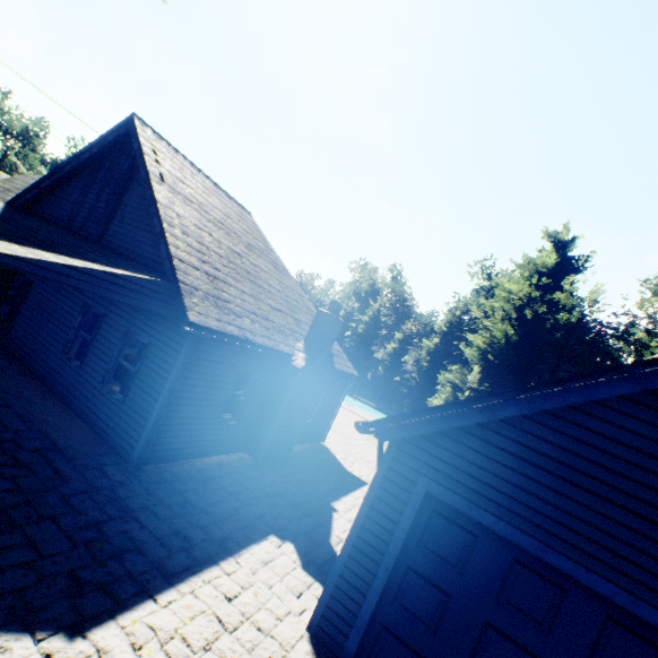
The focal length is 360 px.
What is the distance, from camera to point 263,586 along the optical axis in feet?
20.2

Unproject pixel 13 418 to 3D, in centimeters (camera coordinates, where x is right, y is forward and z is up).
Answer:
(-674, 753, -192)

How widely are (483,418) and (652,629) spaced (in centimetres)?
287

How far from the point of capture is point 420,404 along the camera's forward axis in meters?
48.3

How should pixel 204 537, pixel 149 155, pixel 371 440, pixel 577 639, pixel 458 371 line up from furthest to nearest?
1. pixel 458 371
2. pixel 371 440
3. pixel 149 155
4. pixel 204 537
5. pixel 577 639

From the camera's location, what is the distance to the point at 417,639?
511 cm

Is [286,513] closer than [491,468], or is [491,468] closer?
[491,468]

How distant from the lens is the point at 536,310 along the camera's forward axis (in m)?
32.8

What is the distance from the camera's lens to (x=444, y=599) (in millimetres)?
5088

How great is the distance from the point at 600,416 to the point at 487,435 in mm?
1402

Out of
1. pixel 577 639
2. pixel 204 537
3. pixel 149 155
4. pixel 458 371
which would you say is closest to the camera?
pixel 577 639

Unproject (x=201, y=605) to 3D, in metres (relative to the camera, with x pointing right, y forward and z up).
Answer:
(-1.86, 5.20, -4.03)

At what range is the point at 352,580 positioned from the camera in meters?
5.56

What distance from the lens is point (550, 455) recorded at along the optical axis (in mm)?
4948

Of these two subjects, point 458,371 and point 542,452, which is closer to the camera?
point 542,452

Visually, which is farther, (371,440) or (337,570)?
(371,440)

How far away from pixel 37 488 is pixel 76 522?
102 centimetres

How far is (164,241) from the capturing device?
27.1 feet

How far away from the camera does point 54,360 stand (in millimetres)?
9741

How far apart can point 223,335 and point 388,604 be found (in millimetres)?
6014

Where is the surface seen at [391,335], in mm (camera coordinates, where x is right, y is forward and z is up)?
(13014, 75924, -1346)

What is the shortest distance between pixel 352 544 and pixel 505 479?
2.52 m

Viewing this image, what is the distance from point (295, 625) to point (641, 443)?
18.2ft
